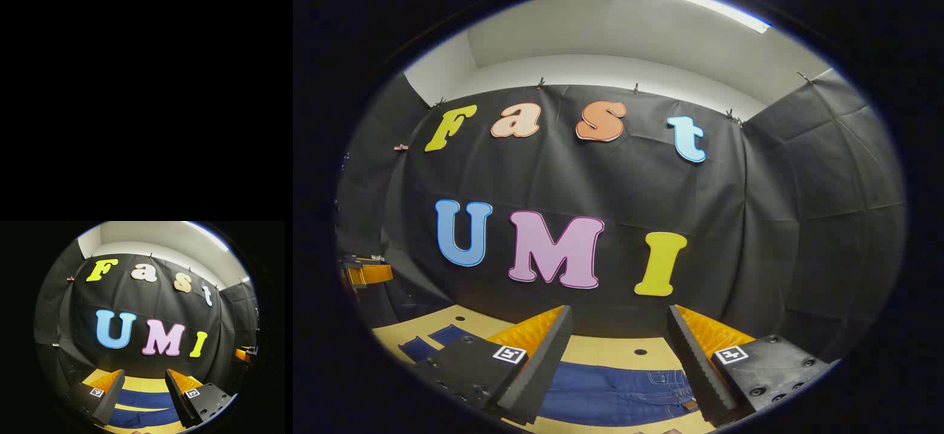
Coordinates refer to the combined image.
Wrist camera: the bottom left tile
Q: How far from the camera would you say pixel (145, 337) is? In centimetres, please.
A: 74.2 centimeters
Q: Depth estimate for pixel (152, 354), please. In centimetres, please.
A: 74.7 centimeters
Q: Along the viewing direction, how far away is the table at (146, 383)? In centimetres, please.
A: 70.3 centimeters
